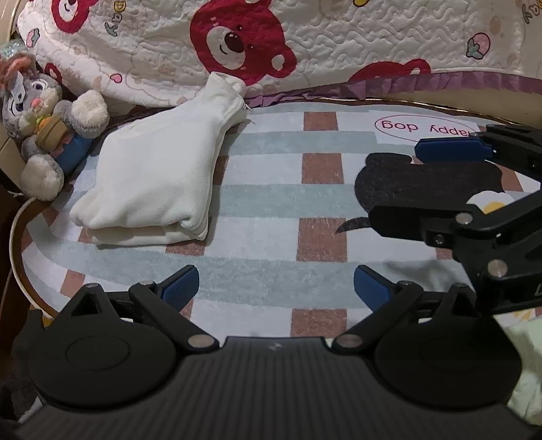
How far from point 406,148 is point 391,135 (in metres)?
0.043

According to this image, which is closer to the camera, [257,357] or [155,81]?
[257,357]

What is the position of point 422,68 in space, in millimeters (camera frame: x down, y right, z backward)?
(-310, 328, -424)

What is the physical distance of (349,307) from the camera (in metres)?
0.289

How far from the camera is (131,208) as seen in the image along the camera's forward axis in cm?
33.3

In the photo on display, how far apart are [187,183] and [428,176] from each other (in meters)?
0.384

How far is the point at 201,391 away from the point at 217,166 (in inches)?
17.33

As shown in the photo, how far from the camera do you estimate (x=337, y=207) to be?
14.84 inches

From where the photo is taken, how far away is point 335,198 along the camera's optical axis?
386 millimetres

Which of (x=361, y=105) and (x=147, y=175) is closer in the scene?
(x=147, y=175)

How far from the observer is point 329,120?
0.495m

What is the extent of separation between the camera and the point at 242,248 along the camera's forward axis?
0.357 m

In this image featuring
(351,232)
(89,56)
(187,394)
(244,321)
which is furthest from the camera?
(89,56)

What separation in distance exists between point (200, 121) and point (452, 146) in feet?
1.274

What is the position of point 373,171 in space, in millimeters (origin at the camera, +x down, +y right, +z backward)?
(-65, 170, -408)

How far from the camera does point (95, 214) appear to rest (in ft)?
1.100

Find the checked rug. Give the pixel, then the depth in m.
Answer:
(271, 203), 0.396 m

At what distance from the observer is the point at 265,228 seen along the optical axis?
1.219 feet
